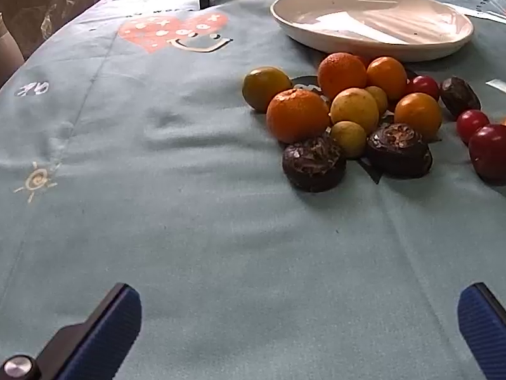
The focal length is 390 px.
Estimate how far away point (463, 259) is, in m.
0.203
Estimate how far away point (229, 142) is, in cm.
29.8
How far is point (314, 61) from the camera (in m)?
0.404
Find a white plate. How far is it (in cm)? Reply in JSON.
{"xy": [373, 21], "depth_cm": 49.8}
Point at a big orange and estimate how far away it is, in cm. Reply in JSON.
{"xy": [341, 70], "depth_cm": 32.2}
